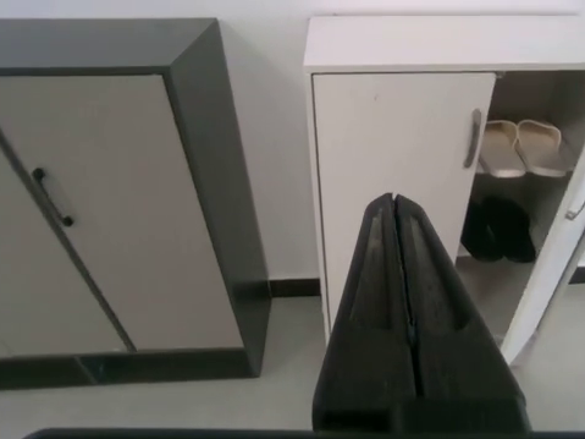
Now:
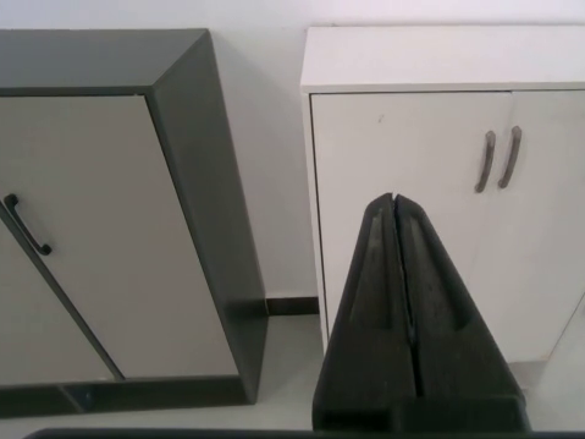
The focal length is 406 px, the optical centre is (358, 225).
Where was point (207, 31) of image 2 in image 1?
[215, 20]
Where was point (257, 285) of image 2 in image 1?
[260, 267]
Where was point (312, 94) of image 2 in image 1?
[313, 74]
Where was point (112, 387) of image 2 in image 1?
[125, 358]
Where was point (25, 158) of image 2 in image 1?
[52, 133]
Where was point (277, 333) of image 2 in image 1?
[280, 313]
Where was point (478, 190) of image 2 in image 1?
[466, 165]
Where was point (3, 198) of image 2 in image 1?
[30, 171]
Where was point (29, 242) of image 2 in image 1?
[53, 214]
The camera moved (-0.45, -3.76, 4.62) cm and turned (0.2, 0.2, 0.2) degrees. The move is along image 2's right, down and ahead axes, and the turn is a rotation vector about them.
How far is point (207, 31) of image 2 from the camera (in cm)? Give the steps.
Same point in image 1: (215, 20)
Lens distortion: small
With the camera's turn undone = (215, 20) rotated by (-0.2, -0.2, -0.2) degrees = (213, 22)
Disparity in y = 22 - 31 = -9 px, too small to triangulate
Depth by eye ≈ 65.0 cm
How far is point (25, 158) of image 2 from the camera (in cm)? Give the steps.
Same point in image 1: (52, 133)
Lens distortion: small
With the camera's turn undone = (52, 133) rotated by (-0.2, -0.2, -0.2) degrees = (50, 135)
Disparity in x = 50 - 25 = 25 px
Pixels from centre = 50 - 358 = -308 px
Depth = (focal length × move right - pixels from centre × move ahead) / disparity = (406 × (-0.45) - (-308) × 4.62) / 25 = (-182.7 - (-1422.96)) / 25 = 1240.26 / 25 = 49.6 cm
